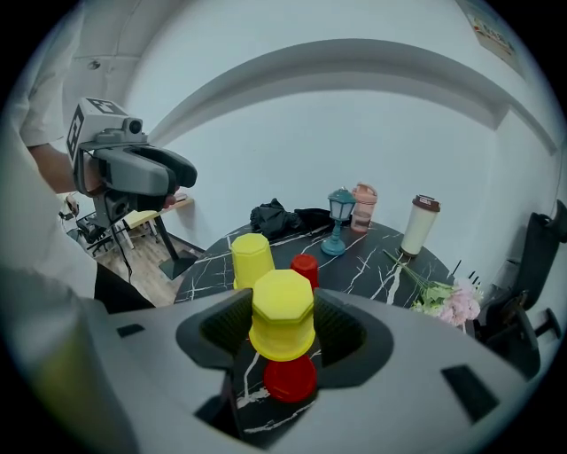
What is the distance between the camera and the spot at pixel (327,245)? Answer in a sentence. In camera coordinates, the spot at pixel (327,245) has a depth of 38.9 centimetres.
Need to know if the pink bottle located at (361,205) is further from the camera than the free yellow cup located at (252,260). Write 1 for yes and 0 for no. 1
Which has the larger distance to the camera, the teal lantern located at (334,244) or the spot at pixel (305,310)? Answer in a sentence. For the teal lantern located at (334,244) versus the spot at pixel (305,310), the deeper object is the teal lantern located at (334,244).
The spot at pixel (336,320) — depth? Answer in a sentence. The image puts the spot at pixel (336,320) at a depth of 7.5 centimetres.
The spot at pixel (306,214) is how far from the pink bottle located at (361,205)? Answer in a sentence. distance from the pink bottle located at (361,205) to the spot at pixel (306,214) is roughly 21.4 centimetres
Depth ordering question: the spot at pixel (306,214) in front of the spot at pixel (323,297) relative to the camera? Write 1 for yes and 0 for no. 0
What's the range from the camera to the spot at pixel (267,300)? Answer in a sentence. The distance from the camera to the spot at pixel (267,300) is 10.2 centimetres.
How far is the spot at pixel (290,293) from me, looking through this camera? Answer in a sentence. The range from the camera to the spot at pixel (290,293) is 10.6 centimetres.
